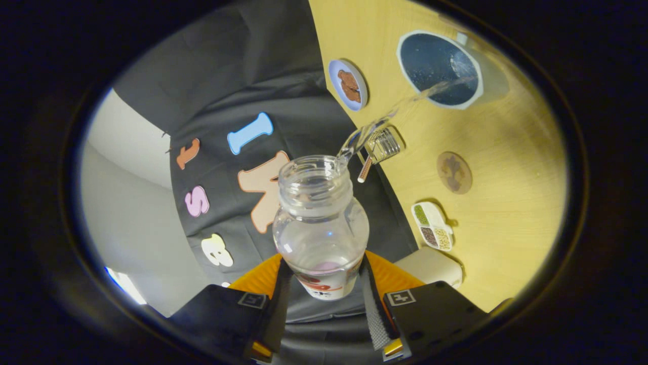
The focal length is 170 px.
(1) How far does the brown pastry at (351,83) sit from the round brown coaster at (453,172) in millimetres? No need to be exact. Just the number.
Solution: 387
(2) The white box at (430,266) from the stick at (365,170), distance in millimetres? No need to be exact. Just the number.
Solution: 322
(3) From where this photo was taken, how far away is the stick at (365,170) in millimetres? No need to be exact. Just the number.
Solution: 344
(4) Report the depth value at the brown pastry at (351,83). Give it in millimetres. No need to be exact. Just the number.
Solution: 388
(5) Who's closer to the camera, the white box at (430,266) or the round brown coaster at (453,172)?
Solution: round brown coaster
